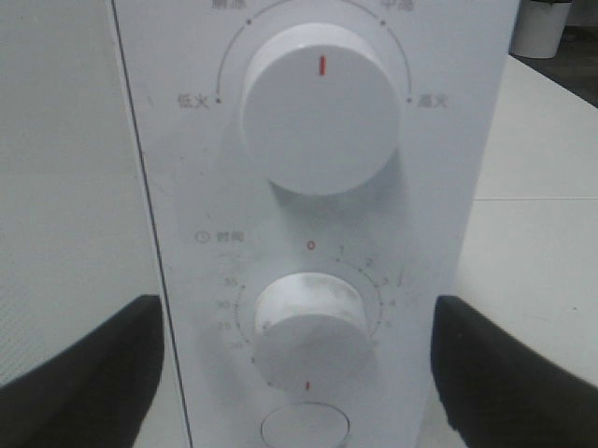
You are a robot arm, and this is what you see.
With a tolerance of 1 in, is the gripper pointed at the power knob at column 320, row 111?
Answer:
no
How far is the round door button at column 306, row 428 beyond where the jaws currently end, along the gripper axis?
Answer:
That'd be 4.3 cm.
